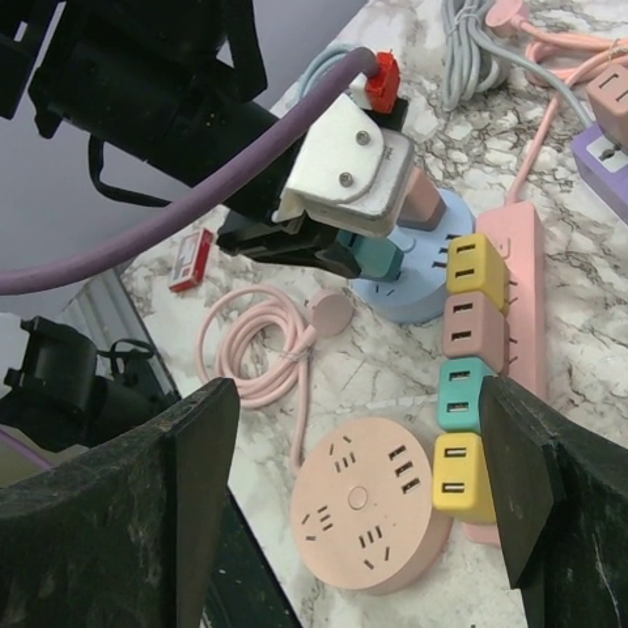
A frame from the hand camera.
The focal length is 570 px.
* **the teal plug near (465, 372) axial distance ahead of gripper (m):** 0.095
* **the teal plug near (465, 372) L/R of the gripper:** right
